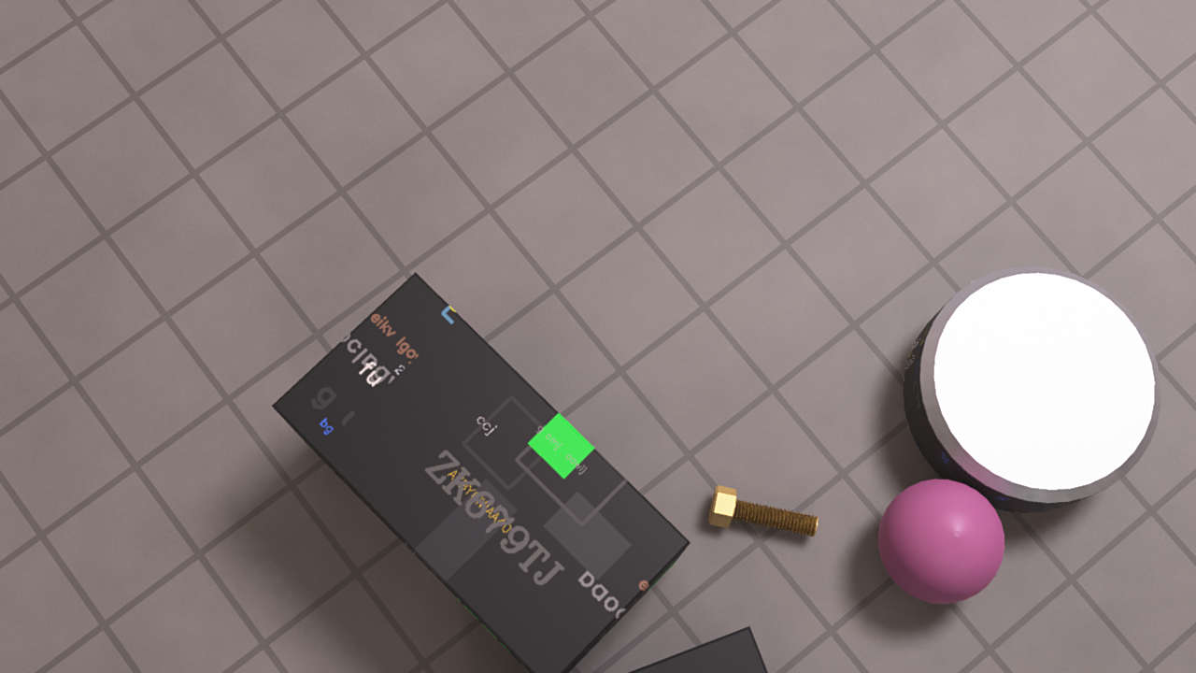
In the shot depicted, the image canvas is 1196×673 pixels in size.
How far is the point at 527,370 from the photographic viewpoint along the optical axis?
541 mm

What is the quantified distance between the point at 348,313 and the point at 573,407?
91mm

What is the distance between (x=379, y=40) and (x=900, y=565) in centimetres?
28.0

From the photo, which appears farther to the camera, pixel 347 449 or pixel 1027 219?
pixel 1027 219

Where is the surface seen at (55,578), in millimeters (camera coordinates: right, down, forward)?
(-192, 85, 518)

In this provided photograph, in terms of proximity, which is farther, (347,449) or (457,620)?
(457,620)

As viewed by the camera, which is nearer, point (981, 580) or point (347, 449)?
point (347, 449)

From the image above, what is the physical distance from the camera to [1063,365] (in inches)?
20.10

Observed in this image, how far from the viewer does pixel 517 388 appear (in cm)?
46.6

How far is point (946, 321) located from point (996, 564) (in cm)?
8.6

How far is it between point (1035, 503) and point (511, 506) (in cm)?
18.5

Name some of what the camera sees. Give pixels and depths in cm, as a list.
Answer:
- can (1032, 389): 50.8 cm
- box (482, 479): 45.8 cm

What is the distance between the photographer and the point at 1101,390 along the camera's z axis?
0.509m

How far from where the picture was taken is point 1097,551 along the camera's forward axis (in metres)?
0.530

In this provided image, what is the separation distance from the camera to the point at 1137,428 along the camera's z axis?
0.506m

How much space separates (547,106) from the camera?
1.862 ft

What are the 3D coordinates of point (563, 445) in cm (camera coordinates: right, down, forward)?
(-1.1, 3.4, 46.2)

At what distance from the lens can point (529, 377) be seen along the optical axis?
54.0 centimetres
